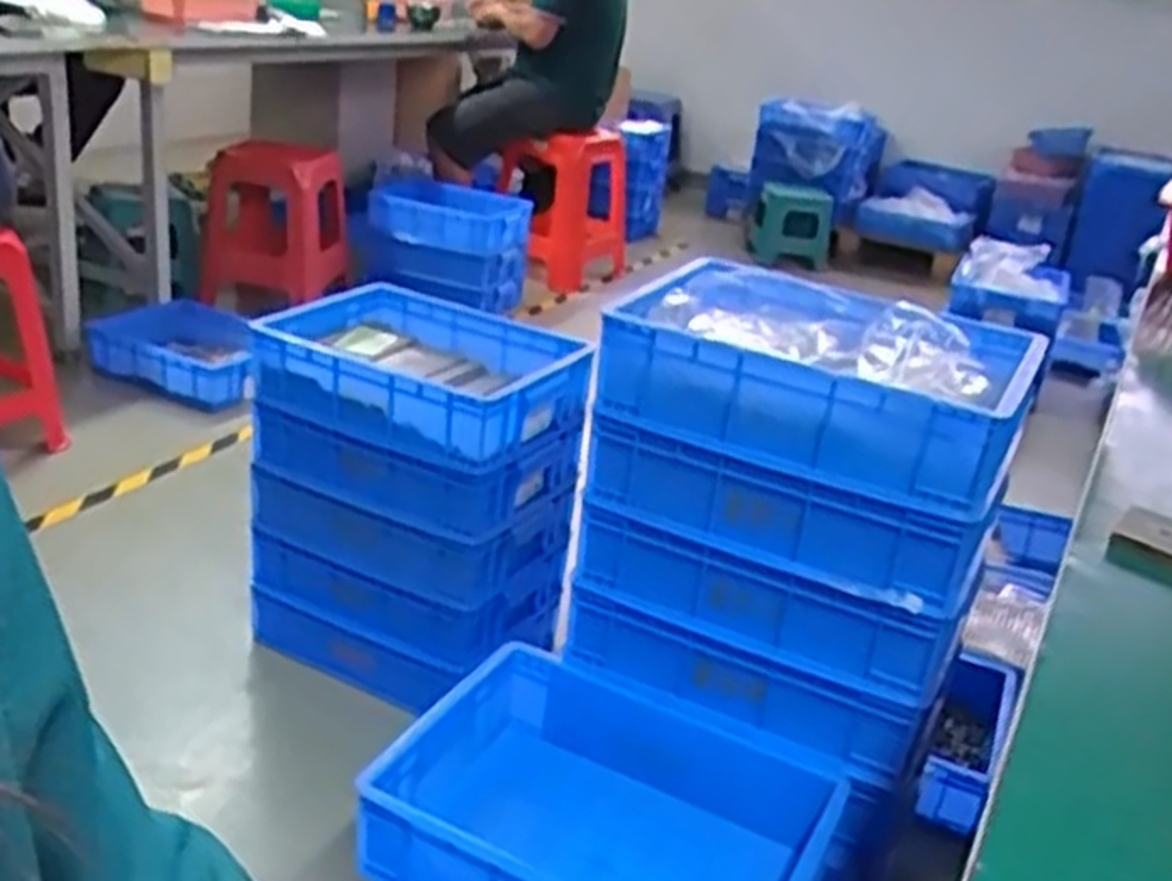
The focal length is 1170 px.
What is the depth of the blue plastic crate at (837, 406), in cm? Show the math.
Opposite edges: (600, 324), (1019, 426)
Real span ≈ 45.4 cm
Span in pixels = √((1019 − 600)² + (426 − 324)²) = 431 px
Depth = focal length × real span / span in pixels = 1170 × 45.4 / 431 = 123.2 cm
